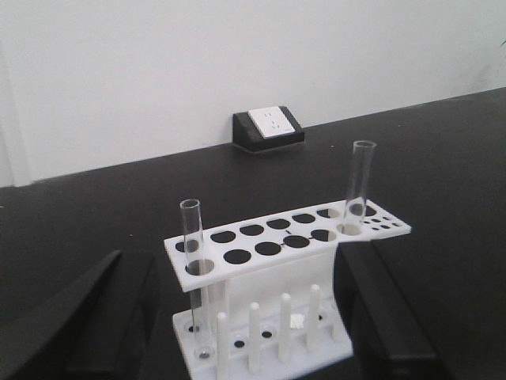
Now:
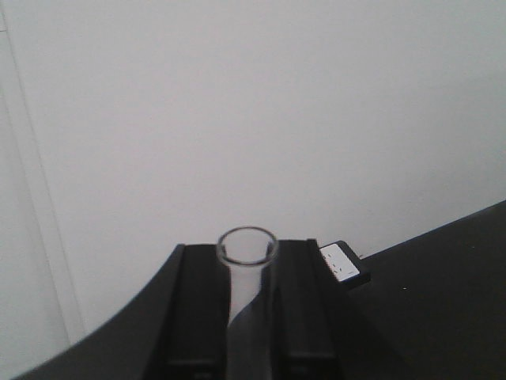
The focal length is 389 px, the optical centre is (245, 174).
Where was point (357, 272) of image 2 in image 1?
[293, 130]
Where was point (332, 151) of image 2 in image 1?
[286, 11]
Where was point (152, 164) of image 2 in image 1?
out of view
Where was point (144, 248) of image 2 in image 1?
[87, 69]
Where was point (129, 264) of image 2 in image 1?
[70, 83]
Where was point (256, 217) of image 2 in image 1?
[204, 63]
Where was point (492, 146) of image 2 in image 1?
[436, 43]
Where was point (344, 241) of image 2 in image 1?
[286, 107]
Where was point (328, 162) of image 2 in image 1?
[280, 22]
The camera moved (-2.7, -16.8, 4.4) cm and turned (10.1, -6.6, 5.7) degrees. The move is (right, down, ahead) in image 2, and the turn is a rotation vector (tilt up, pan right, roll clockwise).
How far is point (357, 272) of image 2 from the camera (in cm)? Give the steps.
Match in image 1: (293, 130)
Lens distortion: small
Corrected for the turn = (293, 130) rotated by (-10.1, 6.6, -5.7) degrees = (338, 192)
Parallax in y = 192 - 272 = -80 px
Pixels from centre = 192 - 174 = 18 px
Depth = (focal length × move down - pixels from centre × move ahead) / parallax = (389 × (-16.8) - 18 × 4.4) / (-80) = (-6535.2 - 79.2) / (-80) = -6614.4 / (-80) = 82.7 cm
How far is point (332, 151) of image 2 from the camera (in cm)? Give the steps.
Match in image 1: (286, 11)
Lens distortion: small
Corrected for the turn = (286, 11) rotated by (-10.1, 6.6, -5.7) degrees = (316, 80)
Parallax in y = 80 - 151 = -71 px
Pixels from centre = 80 - 174 = -94 px
Depth = (focal length × move down - pixels from centre × move ahead) / parallax = (389 × (-16.8) - (-94) × 4.4) / (-71) = (-6535.2 - (-413.6)) / (-71) = -6121.6 / (-71) = 86.2 cm
